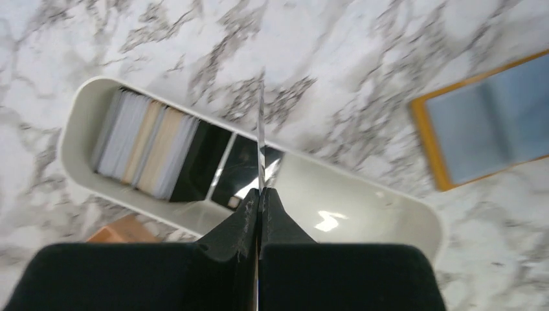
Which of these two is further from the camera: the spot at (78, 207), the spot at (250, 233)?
That's the spot at (78, 207).

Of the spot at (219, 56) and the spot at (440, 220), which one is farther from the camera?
I'd go with the spot at (219, 56).

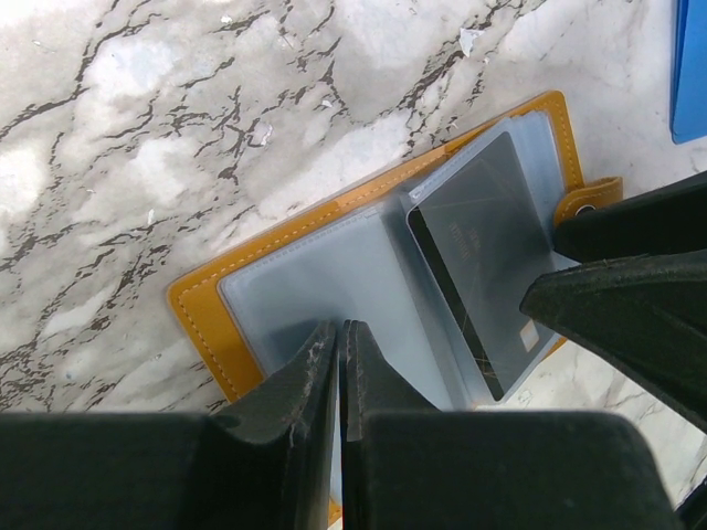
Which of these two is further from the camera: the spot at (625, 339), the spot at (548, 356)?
That's the spot at (548, 356).

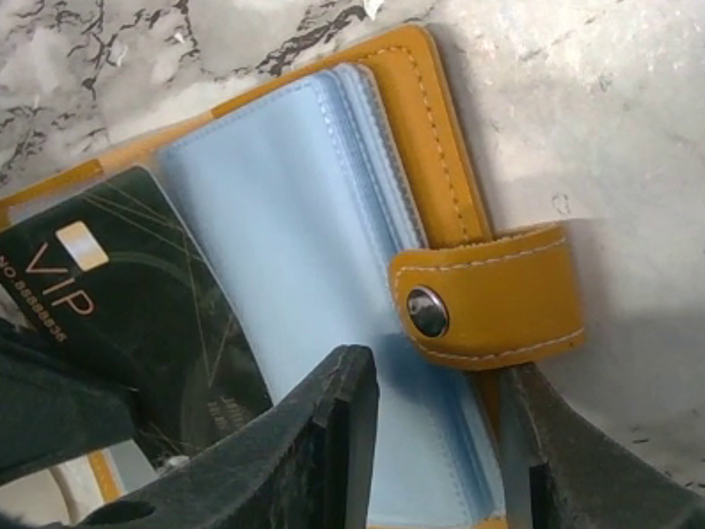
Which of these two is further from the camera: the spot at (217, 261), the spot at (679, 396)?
That's the spot at (217, 261).

